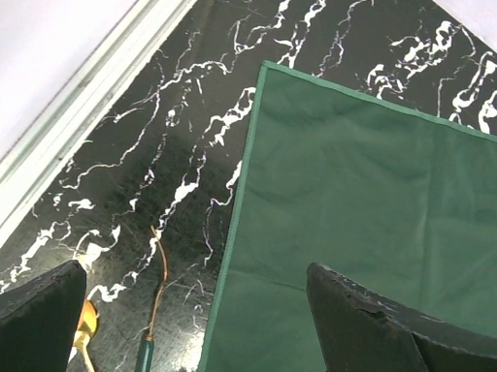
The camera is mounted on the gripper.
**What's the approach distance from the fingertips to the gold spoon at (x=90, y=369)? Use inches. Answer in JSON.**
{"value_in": 1.5}

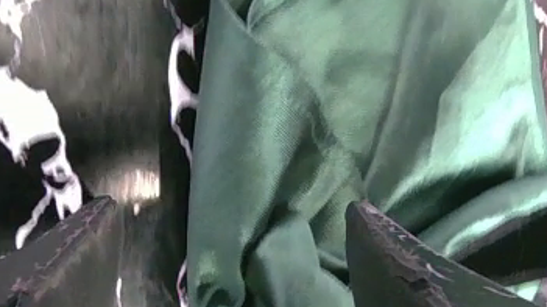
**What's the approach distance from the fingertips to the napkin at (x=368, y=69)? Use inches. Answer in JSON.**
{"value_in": 2.7}

